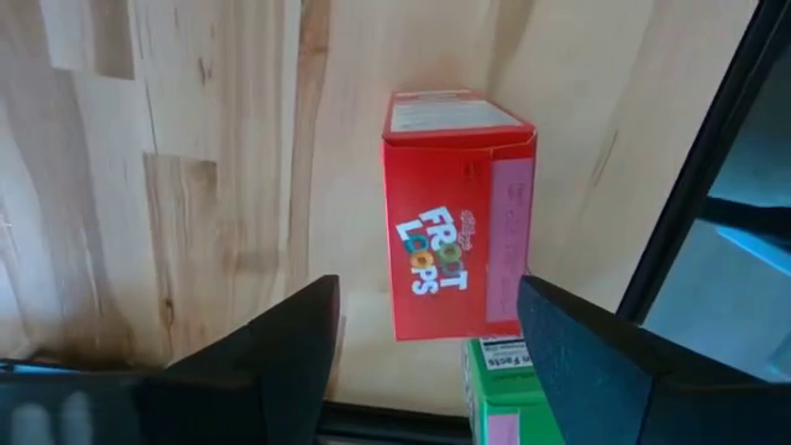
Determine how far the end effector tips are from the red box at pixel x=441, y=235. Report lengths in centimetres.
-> 2cm
